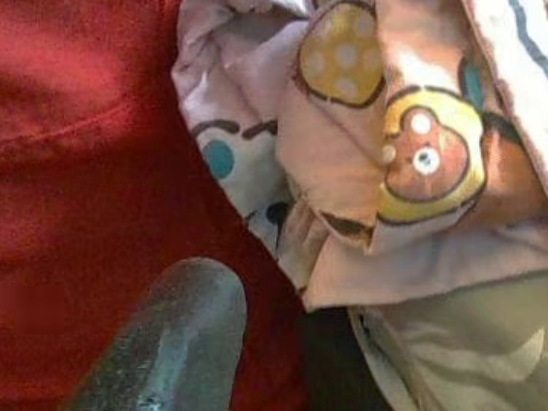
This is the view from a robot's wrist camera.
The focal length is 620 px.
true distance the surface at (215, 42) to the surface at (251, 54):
4 centimeters
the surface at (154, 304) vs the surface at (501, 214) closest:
The surface at (154, 304)
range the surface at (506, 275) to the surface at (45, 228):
33 centimeters
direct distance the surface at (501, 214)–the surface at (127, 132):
28 centimeters
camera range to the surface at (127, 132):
47 centimeters
